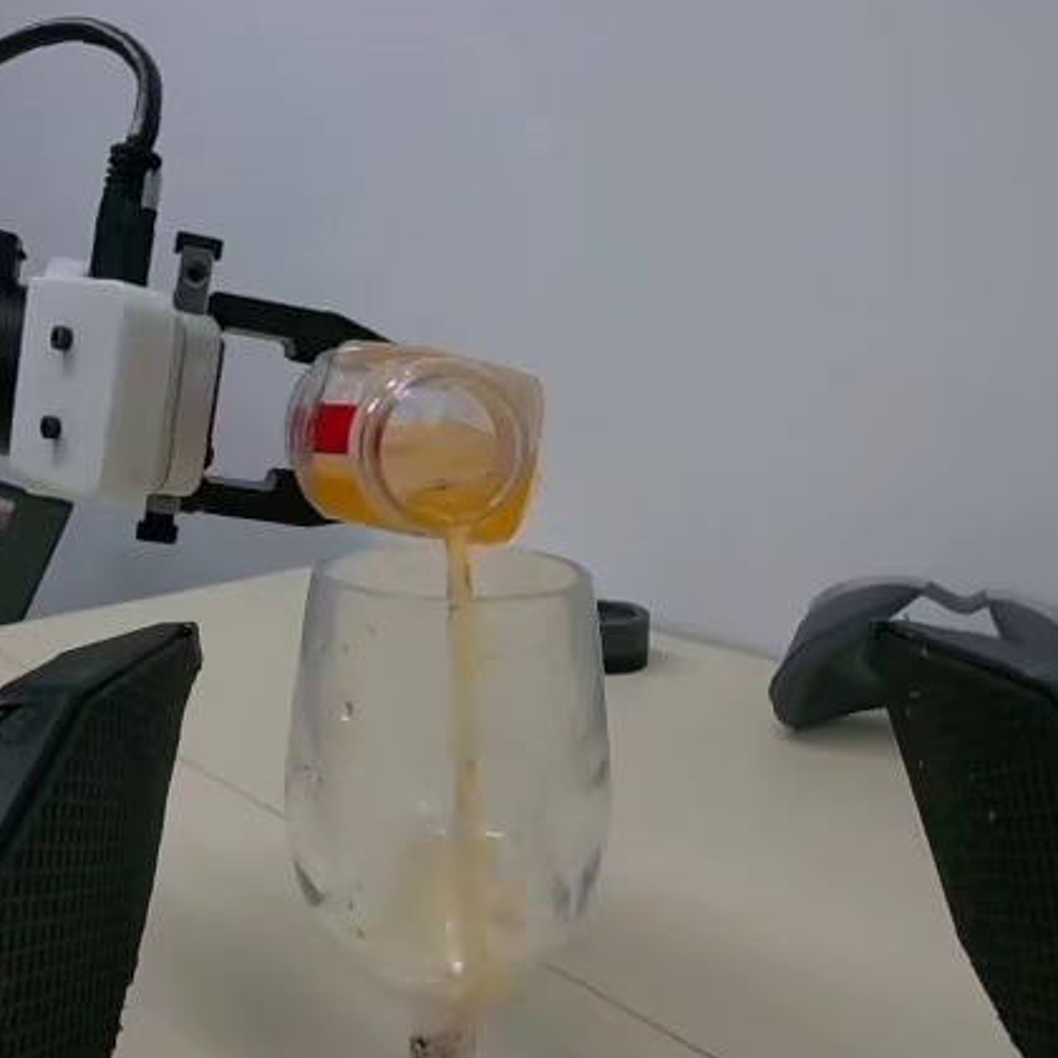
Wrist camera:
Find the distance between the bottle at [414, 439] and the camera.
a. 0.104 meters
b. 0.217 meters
b
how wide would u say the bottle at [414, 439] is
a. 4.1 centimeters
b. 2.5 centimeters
a
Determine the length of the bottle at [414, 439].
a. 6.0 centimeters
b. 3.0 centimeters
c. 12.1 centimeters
a
